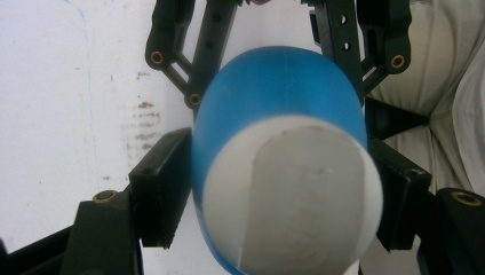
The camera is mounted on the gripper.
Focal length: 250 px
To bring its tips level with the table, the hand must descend 0.16 m.
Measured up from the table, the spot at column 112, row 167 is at 0.00 m.
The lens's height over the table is 0.27 m.
